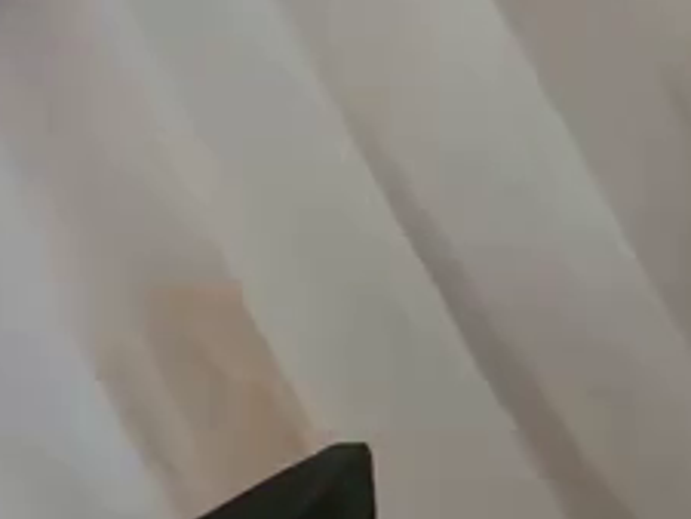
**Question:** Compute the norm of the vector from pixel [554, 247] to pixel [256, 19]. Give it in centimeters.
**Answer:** The distance separating pixel [554, 247] and pixel [256, 19] is roughly 9.4 centimetres.

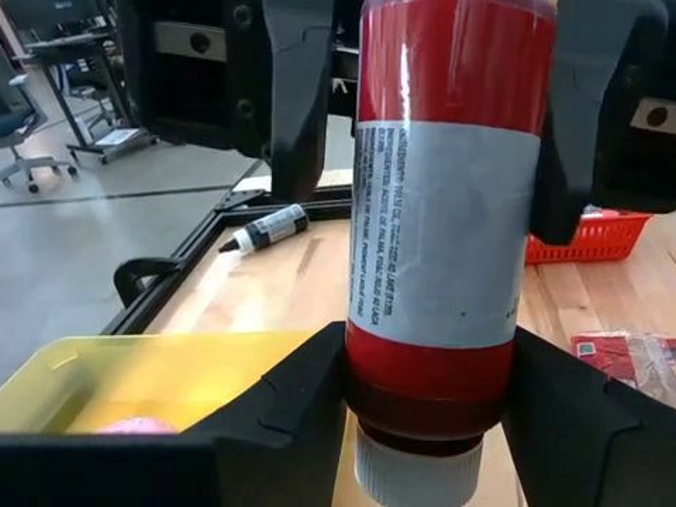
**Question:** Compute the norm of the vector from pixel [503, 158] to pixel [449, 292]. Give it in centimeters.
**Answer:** The distance separating pixel [503, 158] and pixel [449, 292] is roughly 2.3 centimetres.

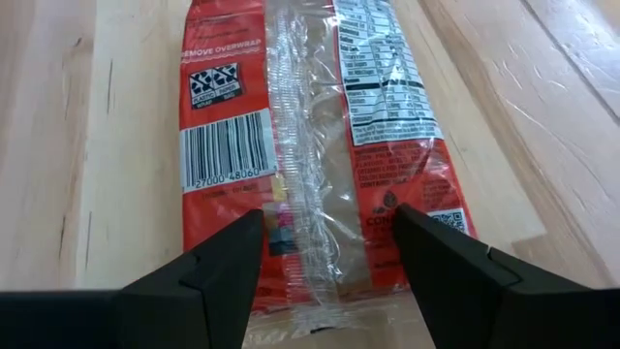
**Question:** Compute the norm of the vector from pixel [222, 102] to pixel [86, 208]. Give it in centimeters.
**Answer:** The distance separating pixel [222, 102] and pixel [86, 208] is roughly 6.6 centimetres.

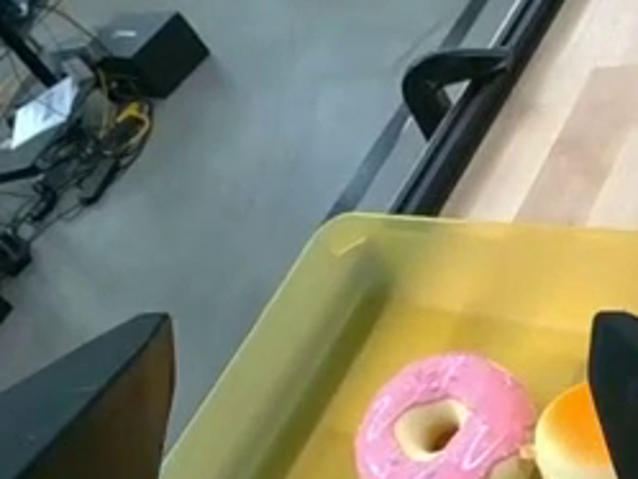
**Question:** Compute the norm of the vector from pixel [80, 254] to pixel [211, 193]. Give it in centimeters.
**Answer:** The distance separating pixel [80, 254] and pixel [211, 193] is roughly 54.3 centimetres.

